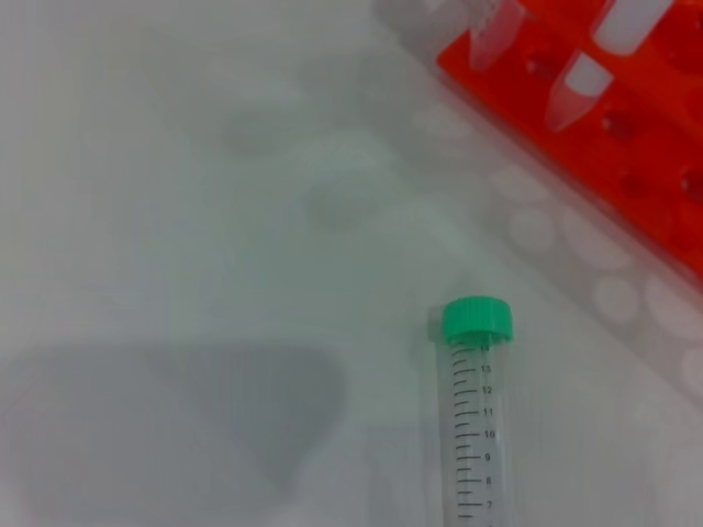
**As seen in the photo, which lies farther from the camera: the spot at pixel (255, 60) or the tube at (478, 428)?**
spot at pixel (255, 60)

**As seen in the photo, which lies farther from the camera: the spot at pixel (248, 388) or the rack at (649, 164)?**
rack at (649, 164)

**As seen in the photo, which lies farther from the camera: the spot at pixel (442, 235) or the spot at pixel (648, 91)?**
spot at pixel (442, 235)

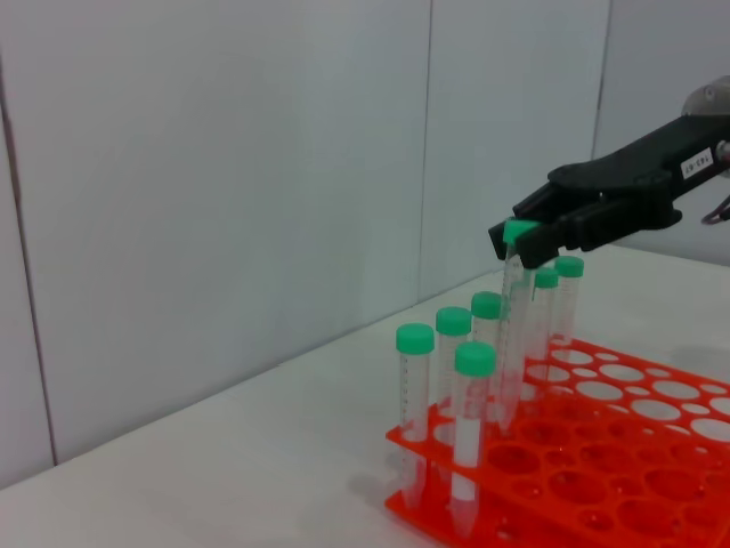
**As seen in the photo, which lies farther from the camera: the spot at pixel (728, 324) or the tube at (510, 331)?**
spot at pixel (728, 324)

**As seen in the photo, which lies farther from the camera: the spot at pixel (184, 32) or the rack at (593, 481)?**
spot at pixel (184, 32)

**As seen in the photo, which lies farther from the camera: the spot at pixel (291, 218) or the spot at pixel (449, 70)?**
spot at pixel (449, 70)

